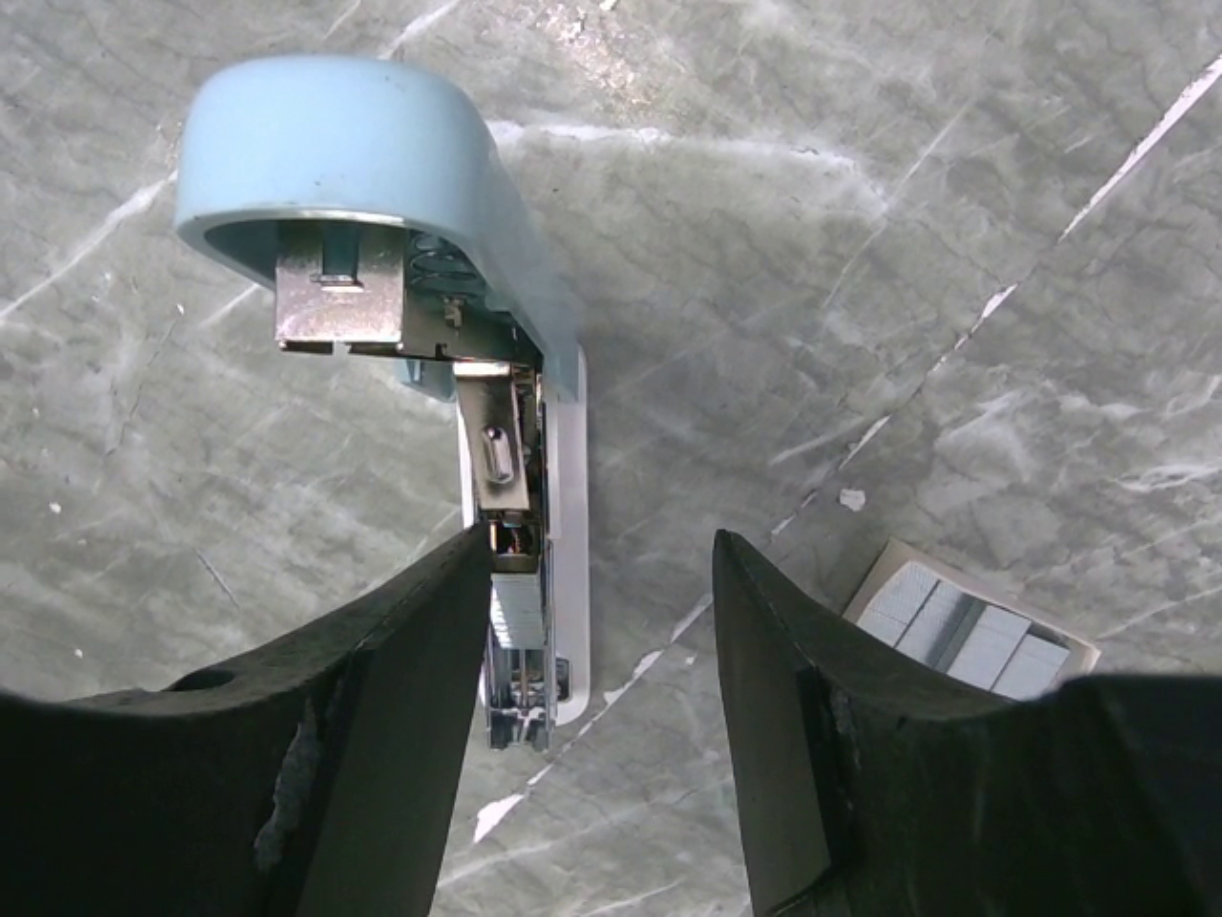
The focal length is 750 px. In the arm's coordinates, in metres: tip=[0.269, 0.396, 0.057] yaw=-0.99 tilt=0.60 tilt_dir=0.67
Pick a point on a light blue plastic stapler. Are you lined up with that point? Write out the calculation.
Light blue plastic stapler: at (346, 180)
Going straight down, the gripper lands at: (614, 482)
Error right in the image ≈ -0.013 m
Error up in the image ≈ 0.064 m
Image right, in the arm's axes = (cos(yaw), sin(yaw)) = (cos(-0.99), sin(-0.99)) = (0.549, -0.836)
Image up, in the arm's axes = (-sin(yaw), cos(yaw)) = (0.836, 0.549)
Move = error right × image right + error up × image up = -0.013 × (0.549, -0.836) + 0.064 × (0.836, 0.549) = (0.046, 0.046) m
Target = tip + move = (0.269, 0.396) + (0.046, 0.046) = (0.315, 0.442) m
Length of the move = √(0.046² + 0.046²) = 0.065 m
Lined up (within 0.02 m)? 0.065 ≥ 0.02, so no
